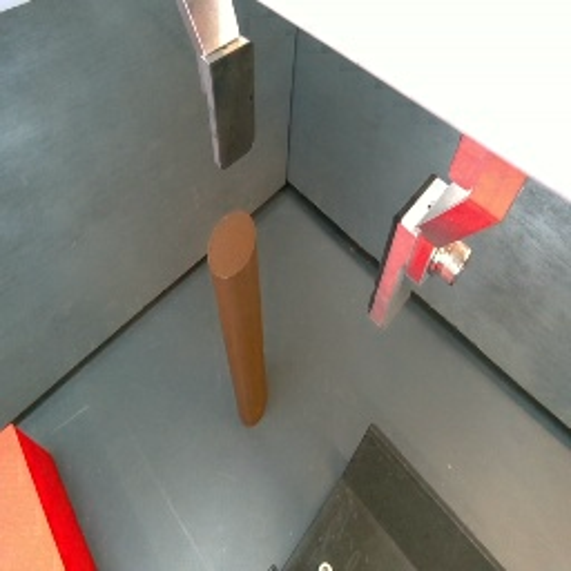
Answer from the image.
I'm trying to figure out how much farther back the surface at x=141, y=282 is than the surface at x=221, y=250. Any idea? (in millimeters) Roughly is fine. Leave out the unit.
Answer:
157
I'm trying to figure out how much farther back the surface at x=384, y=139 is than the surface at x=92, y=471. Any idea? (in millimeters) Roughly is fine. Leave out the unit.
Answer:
82
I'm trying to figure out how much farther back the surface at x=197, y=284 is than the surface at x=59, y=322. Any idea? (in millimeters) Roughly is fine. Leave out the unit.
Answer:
58
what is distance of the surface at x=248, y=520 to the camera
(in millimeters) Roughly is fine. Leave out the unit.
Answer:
254
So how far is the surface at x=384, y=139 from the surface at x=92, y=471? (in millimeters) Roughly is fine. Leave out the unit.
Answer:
345
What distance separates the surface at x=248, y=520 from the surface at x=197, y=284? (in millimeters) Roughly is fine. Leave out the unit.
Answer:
174
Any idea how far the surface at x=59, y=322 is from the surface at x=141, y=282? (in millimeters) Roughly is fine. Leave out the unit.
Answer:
72
